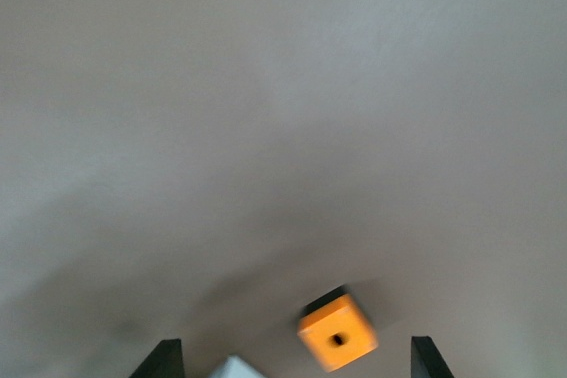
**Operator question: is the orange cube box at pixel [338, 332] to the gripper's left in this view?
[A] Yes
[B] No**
B

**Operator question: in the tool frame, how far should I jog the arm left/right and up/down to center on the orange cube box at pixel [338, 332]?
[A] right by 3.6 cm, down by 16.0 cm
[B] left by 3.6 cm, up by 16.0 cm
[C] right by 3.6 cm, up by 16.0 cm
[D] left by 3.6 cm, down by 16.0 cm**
A

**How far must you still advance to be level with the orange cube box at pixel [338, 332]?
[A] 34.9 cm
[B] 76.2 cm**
A

